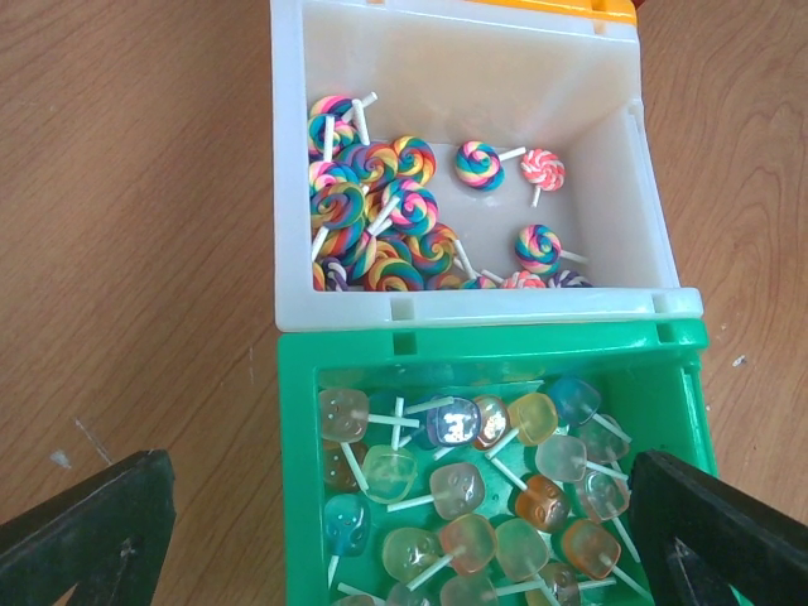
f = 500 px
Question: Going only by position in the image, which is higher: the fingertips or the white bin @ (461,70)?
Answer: The white bin @ (461,70).

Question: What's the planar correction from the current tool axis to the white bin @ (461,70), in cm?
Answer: Right by 2.4 centimeters, up by 7.4 centimeters.

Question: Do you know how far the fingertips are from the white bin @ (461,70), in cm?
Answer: About 17.0 centimeters.

